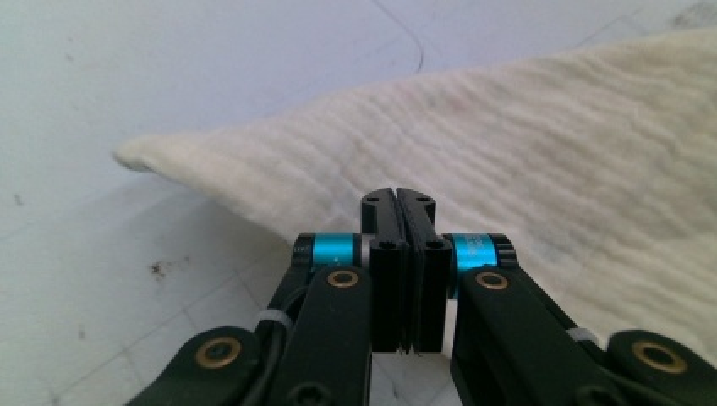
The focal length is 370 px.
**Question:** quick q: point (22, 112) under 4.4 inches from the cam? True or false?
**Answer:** false

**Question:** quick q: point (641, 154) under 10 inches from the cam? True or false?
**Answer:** true

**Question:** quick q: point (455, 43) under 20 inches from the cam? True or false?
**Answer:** true

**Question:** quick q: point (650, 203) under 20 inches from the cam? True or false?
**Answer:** true

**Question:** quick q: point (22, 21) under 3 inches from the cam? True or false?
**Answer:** false

